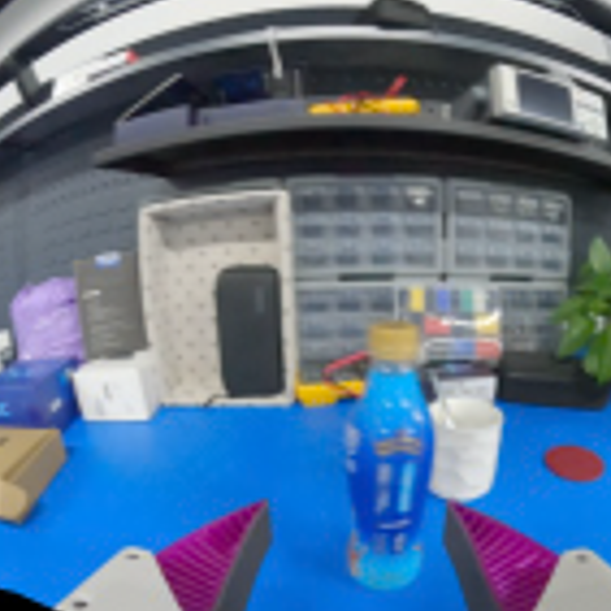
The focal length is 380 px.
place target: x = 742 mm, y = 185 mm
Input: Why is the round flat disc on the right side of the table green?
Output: The round flat disc is actually dark red, not green.
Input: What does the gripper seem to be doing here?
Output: It seems to be lining up to grasp the bottle standing between its fingers.
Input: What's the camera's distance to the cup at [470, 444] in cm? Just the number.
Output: 32.2
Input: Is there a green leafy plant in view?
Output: Yes, there is a green leafy plant at the right edge.
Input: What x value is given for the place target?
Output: 742 mm
